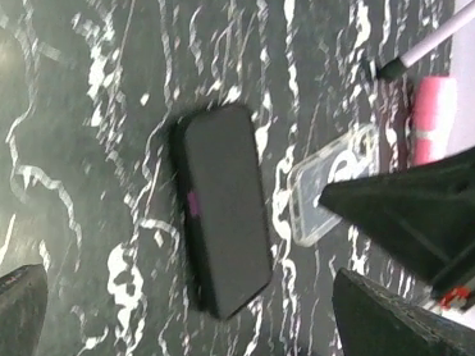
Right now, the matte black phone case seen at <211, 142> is 0.201 m from the gripper tips.
